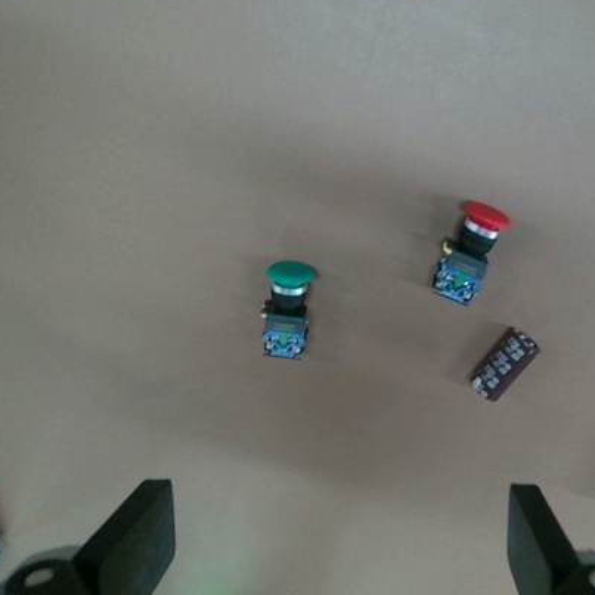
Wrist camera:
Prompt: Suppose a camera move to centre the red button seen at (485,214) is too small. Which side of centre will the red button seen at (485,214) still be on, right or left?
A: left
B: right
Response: B

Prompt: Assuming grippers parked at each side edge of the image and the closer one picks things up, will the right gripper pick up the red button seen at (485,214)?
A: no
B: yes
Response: B

